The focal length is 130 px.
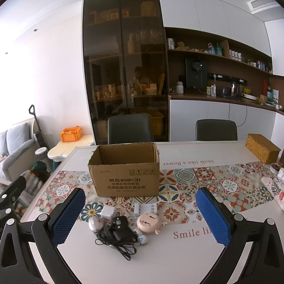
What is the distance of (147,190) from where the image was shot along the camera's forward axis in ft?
1.47

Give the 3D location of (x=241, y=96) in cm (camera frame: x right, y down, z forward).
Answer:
(132.4, -62.8, 136.0)

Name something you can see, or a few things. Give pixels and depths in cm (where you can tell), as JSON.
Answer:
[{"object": "white charger cube", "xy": [108, 212], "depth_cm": 37.4}, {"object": "table", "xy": [160, 257], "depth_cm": 25.0}, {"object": "tissue pack", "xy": [278, 192]}, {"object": "grey mouse", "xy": [96, 224], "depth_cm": 33.0}, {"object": "white battery holder", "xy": [145, 209], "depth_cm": 40.4}, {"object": "open cardboard box", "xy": [125, 172], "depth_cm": 41.1}]

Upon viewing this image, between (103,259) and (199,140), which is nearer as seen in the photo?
(103,259)

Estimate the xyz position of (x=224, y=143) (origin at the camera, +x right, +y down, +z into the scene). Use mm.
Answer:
(570, 5, 811)

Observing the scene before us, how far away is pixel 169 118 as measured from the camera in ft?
4.16

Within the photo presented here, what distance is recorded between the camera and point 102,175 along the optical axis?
16.41 inches

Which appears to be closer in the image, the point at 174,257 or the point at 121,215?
the point at 174,257

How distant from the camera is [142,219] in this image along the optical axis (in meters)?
0.34

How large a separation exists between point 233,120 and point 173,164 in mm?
1059

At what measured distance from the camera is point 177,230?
32.6 cm

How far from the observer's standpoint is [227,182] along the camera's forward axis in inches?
18.80

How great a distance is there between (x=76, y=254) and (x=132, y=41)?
155.6 centimetres

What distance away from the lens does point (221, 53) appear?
1.15 meters

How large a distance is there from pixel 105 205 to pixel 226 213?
1.359 ft

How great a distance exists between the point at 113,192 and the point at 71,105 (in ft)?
5.48

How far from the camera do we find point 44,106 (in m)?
1.67

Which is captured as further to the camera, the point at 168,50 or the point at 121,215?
the point at 168,50
